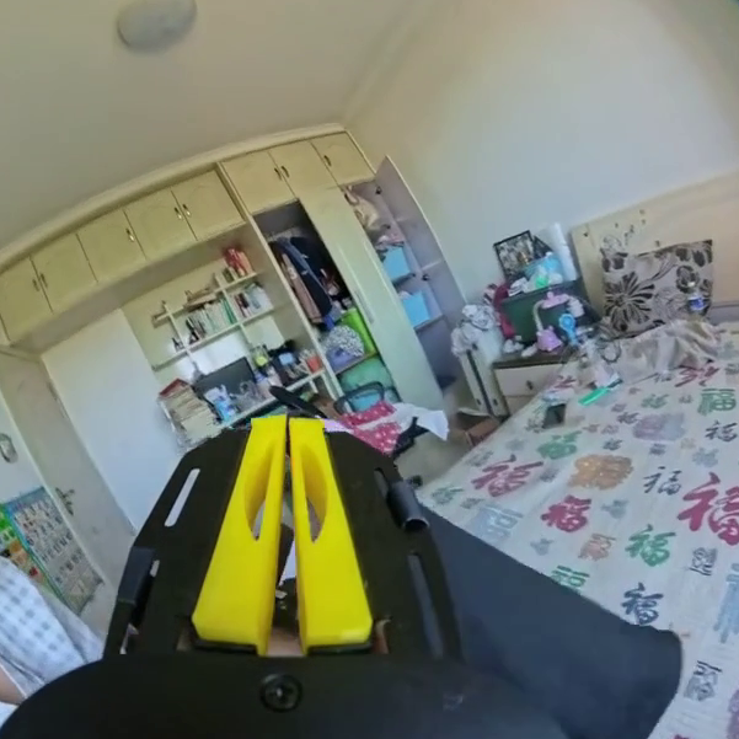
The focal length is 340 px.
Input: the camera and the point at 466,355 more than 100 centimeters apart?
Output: Yes
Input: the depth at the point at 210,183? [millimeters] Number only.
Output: 2279
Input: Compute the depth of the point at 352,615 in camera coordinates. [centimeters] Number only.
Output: 5.5
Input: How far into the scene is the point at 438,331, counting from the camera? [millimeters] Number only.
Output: 3130
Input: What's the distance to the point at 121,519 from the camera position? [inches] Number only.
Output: 83.8
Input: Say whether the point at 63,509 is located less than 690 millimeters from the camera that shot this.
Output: No
